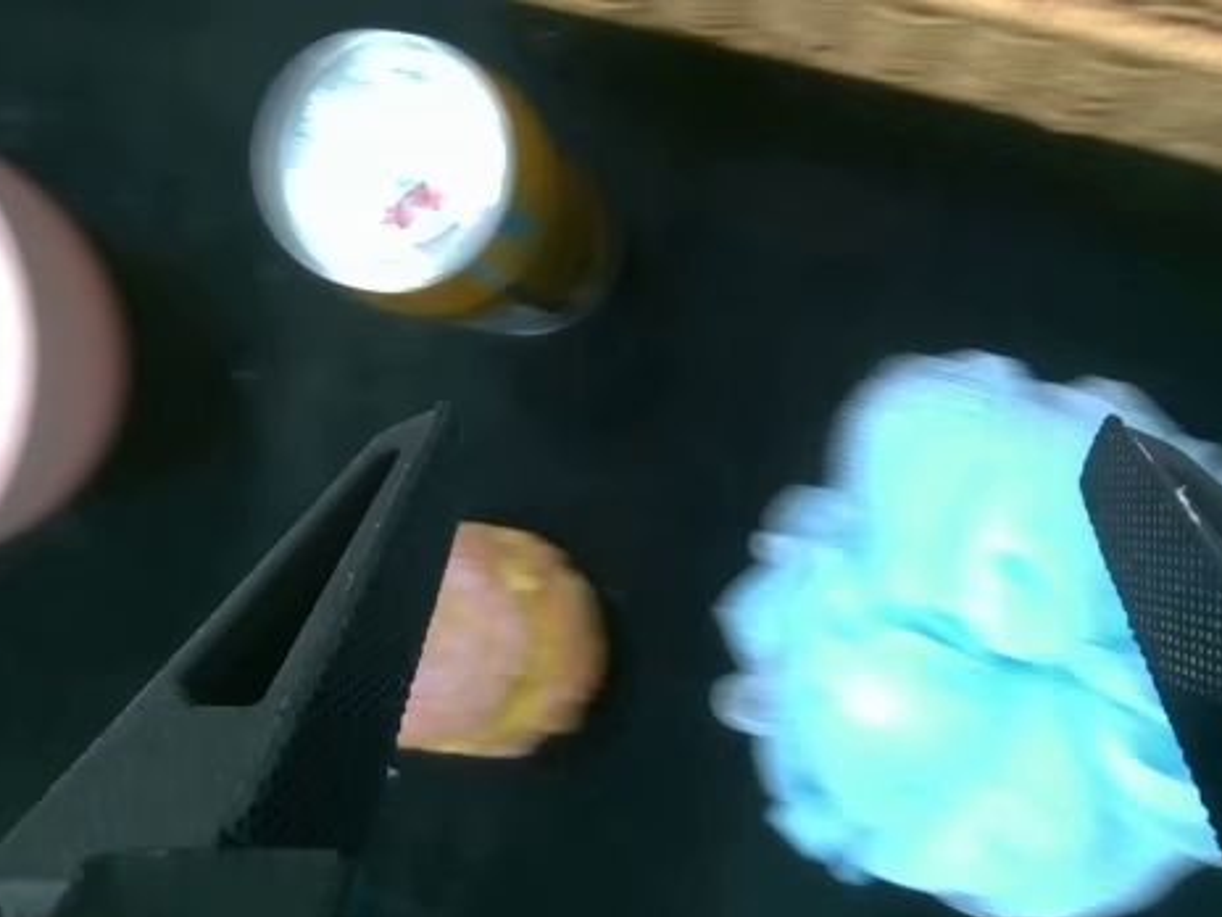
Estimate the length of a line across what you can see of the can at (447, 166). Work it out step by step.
Real size ≈ 6.0 cm
Endpoints: (375, 304), (494, 78)
Size in pixels = √((494 - 375)² + (304 - 78)²) = 255 px
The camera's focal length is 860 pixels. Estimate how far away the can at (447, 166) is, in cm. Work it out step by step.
Distance from the camera = focal length × real size / size in pixels = 860 × 6.0 / 255 = 20.2 cm
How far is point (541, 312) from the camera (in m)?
0.256
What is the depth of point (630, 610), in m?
0.290
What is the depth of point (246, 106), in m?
0.294
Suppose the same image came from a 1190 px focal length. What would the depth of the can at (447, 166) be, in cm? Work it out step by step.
Distance from the camera = focal length × real size / size in pixels = 1190 × 6.0 / 255 = 28.0 cm
